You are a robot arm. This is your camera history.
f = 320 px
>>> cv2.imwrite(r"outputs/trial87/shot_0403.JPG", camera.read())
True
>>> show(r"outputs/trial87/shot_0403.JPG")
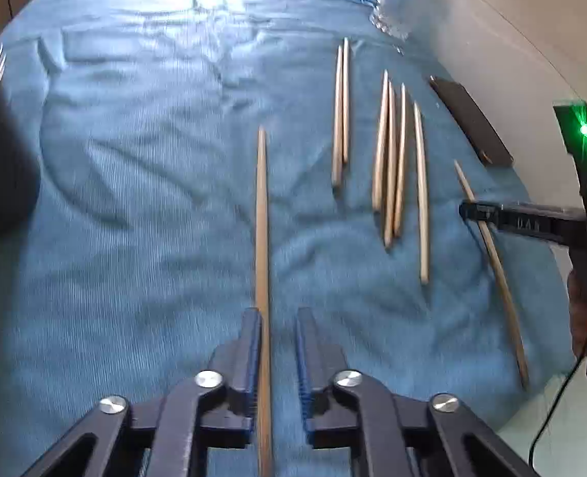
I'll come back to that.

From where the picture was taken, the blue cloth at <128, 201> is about eighteen centimetres away.
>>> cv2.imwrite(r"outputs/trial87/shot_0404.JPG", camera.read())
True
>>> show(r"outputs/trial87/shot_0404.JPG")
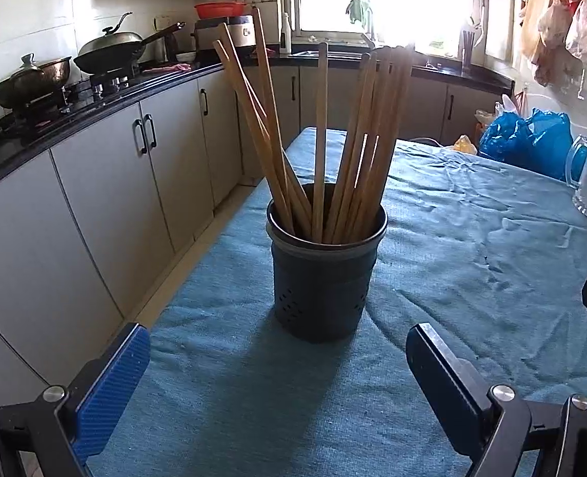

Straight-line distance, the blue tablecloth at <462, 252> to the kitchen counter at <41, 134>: ninety-four centimetres.
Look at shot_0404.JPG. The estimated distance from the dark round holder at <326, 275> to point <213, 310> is twelve centimetres.
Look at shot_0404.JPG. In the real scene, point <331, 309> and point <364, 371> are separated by six centimetres, point to point.
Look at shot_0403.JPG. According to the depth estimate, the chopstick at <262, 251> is twenty centimetres from the camera.
